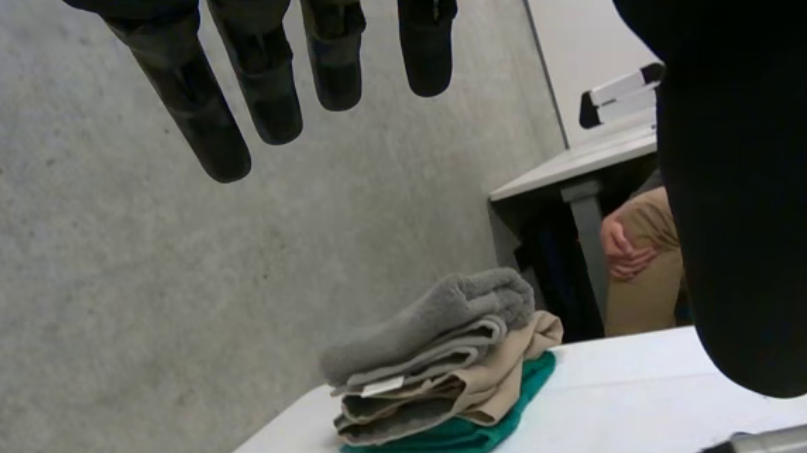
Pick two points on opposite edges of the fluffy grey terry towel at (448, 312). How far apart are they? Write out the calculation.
True span ≈ 24.1 cm
Edge pixels: (324, 353), (529, 286)
Span in the image = √((529 − 324)² + (353 − 286)²) = 216 px
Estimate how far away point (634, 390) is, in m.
0.570
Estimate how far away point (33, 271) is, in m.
0.629
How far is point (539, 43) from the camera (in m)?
2.528
